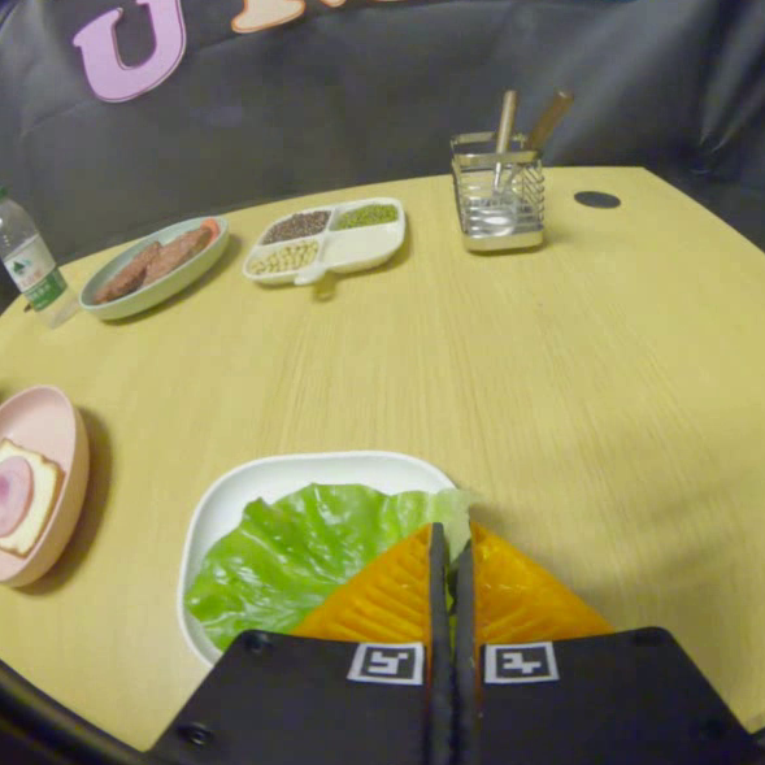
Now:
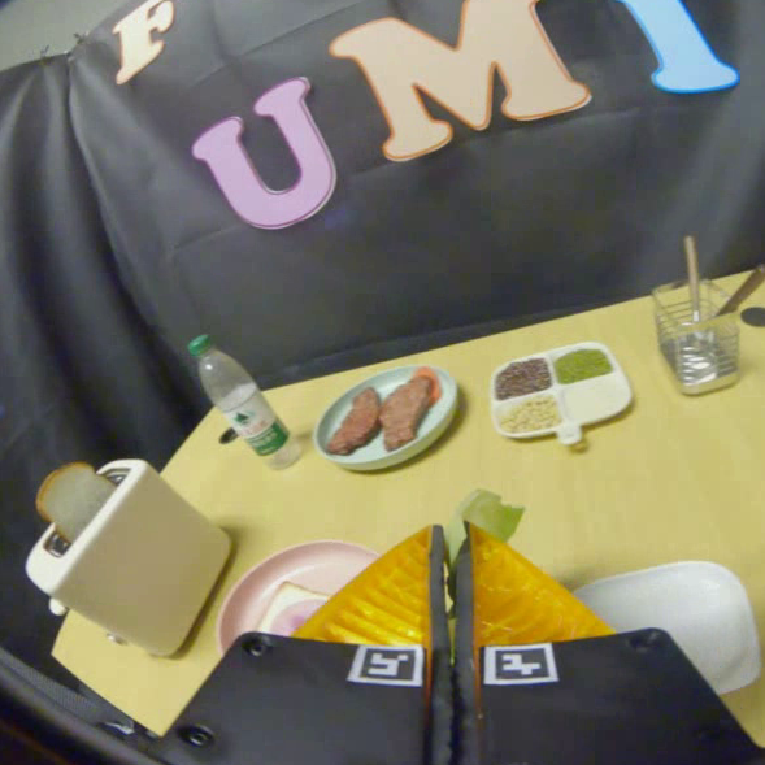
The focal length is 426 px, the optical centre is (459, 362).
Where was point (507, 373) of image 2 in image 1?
[285, 222]
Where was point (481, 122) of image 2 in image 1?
[337, 0]
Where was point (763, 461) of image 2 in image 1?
[547, 330]
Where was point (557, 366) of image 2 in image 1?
[339, 217]
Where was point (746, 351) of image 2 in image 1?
[562, 219]
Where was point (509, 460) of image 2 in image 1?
[247, 307]
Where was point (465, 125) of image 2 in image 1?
[320, 2]
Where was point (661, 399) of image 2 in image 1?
[442, 254]
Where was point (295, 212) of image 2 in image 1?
[140, 84]
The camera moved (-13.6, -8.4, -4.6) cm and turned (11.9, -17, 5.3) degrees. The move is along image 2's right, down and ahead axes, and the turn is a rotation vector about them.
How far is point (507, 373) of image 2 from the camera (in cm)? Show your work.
In image 1: (285, 222)
Lens distortion: too large to triangulate
Depth by eye ≈ 56.6 cm
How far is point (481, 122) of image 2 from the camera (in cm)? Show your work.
In image 1: (337, 0)
Lens distortion: too large to triangulate
Depth by eye ≈ 60.2 cm
